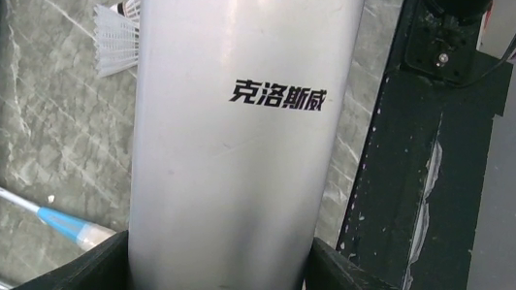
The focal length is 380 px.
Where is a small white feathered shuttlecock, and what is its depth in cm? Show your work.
Pixel: (116, 41)
Opposite edges: (117, 4), (117, 72)
Span in pixels = 72 − 4 = 68 px
Real span ≈ 6.4 cm
Distance from the camera = focal length × real span / span in pixels = 380 × 6.4 / 68 = 35.8 cm
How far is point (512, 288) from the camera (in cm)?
33.4
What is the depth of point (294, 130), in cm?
9.8
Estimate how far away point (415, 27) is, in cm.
39.5
